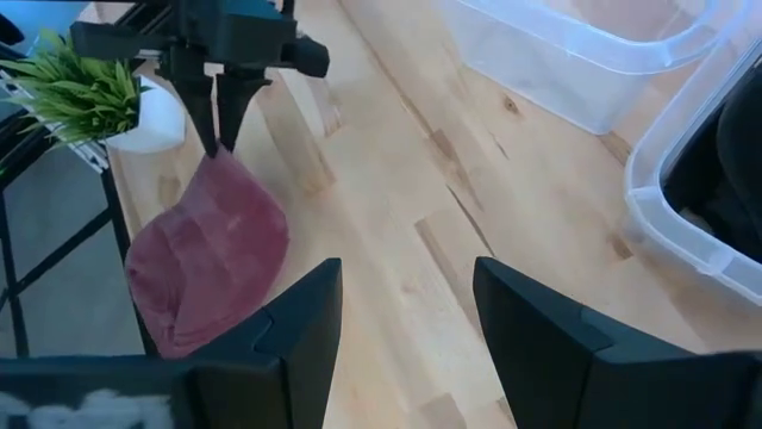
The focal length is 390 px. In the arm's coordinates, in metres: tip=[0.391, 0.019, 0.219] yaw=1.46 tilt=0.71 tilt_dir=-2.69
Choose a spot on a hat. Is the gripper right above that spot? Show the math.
Hat: pixel (208, 255)
Spot straight below the gripper: (511, 296)
Error right in the picture ≈ -0.271 m
Error up in the picture ≈ 0.038 m
Picture right, in the arm's axes = (cos(yaw), sin(yaw)) = (cos(1.46), sin(1.46)) = (0.111, 0.994)
Picture up, in the arm's axes = (-sin(yaw), cos(yaw)) = (-0.994, 0.111)
Move = error right · picture right + error up · picture up = -0.271 · (0.111, 0.994) + 0.038 · (-0.994, 0.111) = (-0.068, -0.265) m
Target = tip + move = (0.391, 0.019) + (-0.068, -0.265) = (0.323, -0.246) m
Length of the move = √((-0.068)² + (-0.265)²) = 0.274 m
Lined up (within 0.02 m)? 0.274 ≥ 0.02, so no
